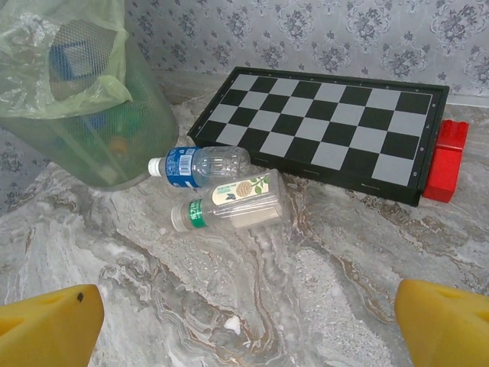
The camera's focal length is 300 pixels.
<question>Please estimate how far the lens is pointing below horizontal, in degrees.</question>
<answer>52 deg</answer>
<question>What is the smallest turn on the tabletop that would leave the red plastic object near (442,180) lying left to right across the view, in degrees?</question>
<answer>60 deg</answer>
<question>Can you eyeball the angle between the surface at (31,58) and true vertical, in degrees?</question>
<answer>9 deg</answer>
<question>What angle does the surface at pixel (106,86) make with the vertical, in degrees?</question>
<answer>5 deg</answer>
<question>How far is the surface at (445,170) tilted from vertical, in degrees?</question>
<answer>87 deg</answer>
